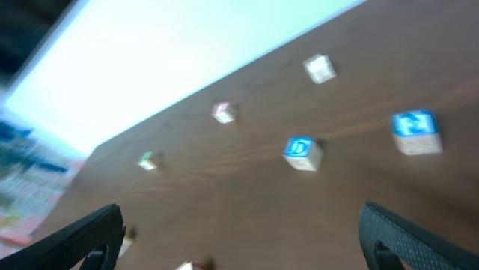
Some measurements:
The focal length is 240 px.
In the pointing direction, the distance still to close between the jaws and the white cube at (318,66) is 0.33 metres.
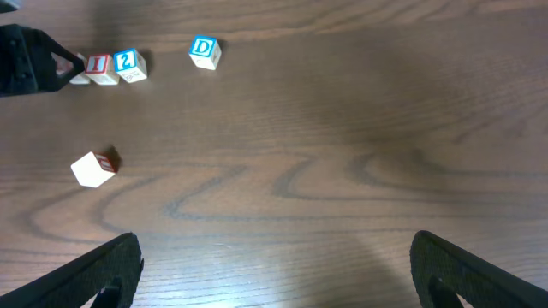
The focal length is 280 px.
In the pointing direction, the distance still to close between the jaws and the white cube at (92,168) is 0.22 metres.
